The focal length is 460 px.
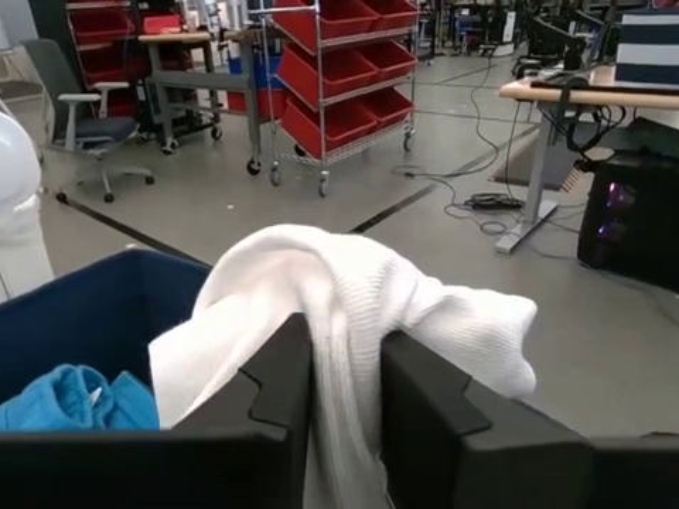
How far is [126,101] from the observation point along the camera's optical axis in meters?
3.669

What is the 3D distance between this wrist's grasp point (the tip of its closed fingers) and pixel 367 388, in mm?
22

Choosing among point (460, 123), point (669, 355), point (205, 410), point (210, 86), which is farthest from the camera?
point (460, 123)

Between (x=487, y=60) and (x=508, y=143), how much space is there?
288.5cm

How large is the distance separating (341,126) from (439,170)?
2.634 feet

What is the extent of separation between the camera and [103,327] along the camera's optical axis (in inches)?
12.59

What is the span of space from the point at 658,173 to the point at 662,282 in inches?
18.20

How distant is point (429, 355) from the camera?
0.277ft

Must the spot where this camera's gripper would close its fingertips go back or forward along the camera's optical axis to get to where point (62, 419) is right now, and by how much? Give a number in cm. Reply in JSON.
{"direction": "forward", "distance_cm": 6.9}

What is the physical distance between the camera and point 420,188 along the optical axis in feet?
10.023

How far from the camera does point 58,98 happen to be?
9.182ft

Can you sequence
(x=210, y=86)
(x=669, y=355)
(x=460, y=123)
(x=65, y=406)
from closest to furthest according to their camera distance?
(x=65, y=406) < (x=669, y=355) < (x=210, y=86) < (x=460, y=123)

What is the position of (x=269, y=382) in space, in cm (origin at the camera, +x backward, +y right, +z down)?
(-7.0, -1.1, 2.0)

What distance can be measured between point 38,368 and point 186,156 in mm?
3825

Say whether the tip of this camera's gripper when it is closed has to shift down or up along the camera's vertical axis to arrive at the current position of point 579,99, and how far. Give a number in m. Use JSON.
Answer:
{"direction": "up", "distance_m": 0.603}

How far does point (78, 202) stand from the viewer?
118.24 inches

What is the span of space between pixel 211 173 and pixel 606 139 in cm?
251.6

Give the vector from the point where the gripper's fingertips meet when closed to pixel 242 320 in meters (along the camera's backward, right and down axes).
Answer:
(-0.002, -0.025, -0.003)

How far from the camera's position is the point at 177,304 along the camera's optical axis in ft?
1.071

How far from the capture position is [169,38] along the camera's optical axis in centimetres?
334.9

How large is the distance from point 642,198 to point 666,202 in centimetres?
8.0

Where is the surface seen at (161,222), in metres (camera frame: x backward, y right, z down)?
(-2.705, -1.084, -0.193)

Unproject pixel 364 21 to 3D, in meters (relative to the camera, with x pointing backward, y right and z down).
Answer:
(-2.835, 0.144, -1.427)

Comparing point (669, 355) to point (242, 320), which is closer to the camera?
point (242, 320)

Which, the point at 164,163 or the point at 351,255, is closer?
the point at 351,255

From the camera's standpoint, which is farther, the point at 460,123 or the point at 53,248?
the point at 460,123

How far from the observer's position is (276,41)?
2872mm
